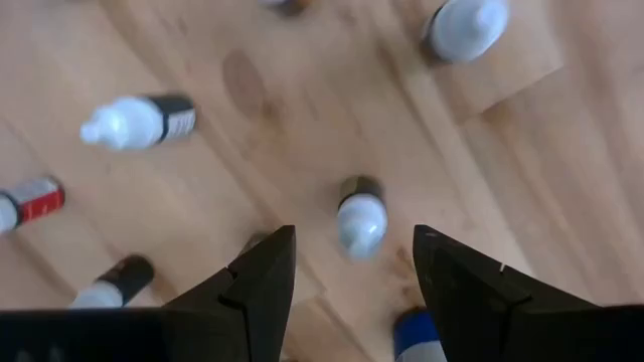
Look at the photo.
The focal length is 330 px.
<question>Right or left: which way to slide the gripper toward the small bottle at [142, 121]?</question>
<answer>left</answer>
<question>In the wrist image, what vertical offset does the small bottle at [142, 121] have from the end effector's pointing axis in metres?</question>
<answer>up: 0.036</answer>
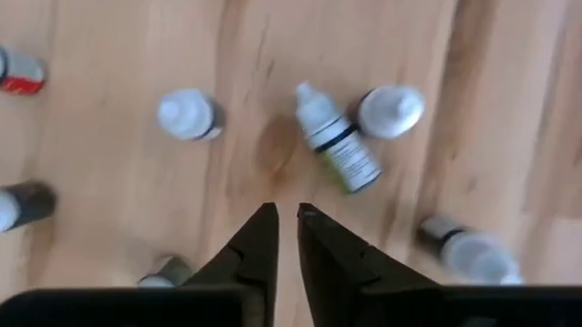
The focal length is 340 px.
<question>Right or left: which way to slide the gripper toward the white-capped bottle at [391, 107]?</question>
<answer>right</answer>
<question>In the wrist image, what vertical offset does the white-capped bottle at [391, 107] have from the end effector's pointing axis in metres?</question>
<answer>up: 0.033</answer>
